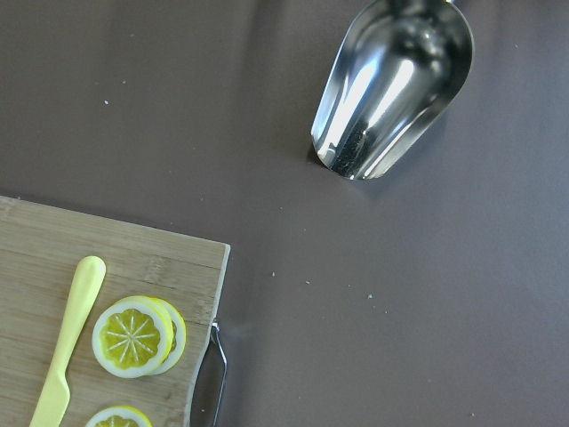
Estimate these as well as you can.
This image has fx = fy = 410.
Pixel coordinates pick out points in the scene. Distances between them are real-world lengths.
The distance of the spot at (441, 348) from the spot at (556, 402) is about 3.9 inches.
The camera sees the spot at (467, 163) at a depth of 13.7 inches.
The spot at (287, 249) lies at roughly 13.6 inches from the camera.
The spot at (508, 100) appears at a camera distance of 13.8 inches.
